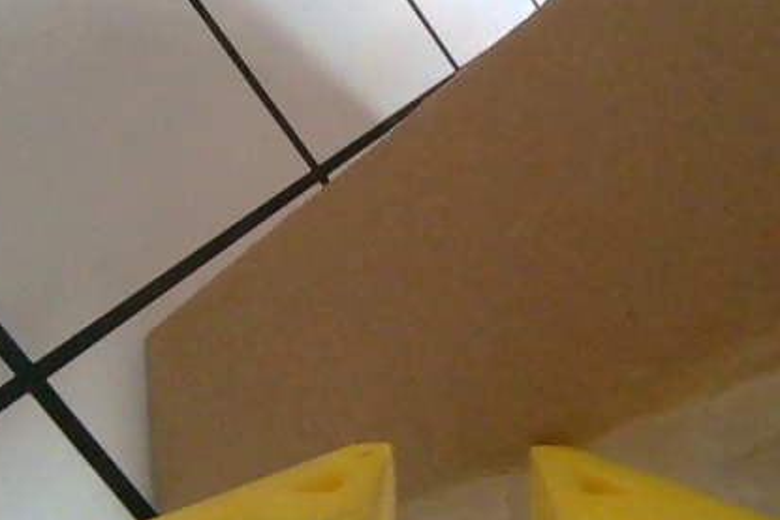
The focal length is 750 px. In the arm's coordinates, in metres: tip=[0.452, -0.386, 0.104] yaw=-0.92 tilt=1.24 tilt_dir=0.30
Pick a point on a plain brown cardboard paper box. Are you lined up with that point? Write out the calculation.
Plain brown cardboard paper box: pixel (702, 226)
Spot straight below the gripper: (460, 481)
Error right in the picture ≈ -0.002 m
Error up in the picture ≈ 0.018 m
Picture right, in the arm's axes = (cos(yaw), sin(yaw)) = (cos(-0.92), sin(-0.92)) = (0.606, -0.796)
Picture up, in the arm's axes = (-sin(yaw), cos(yaw)) = (0.796, 0.606)
Move = error right · picture right + error up · picture up = -0.002 · (0.606, -0.796) + 0.018 · (0.796, 0.606) = (0.013, 0.012) m
New position = tip + move = (0.452, -0.386) + (0.013, 0.012) = (0.465, -0.374) m
Distance to move = √(0.013² + 0.012²) = 0.018 m
Lined up (within 0.02 m)? 0.018 < 0.02, so yes
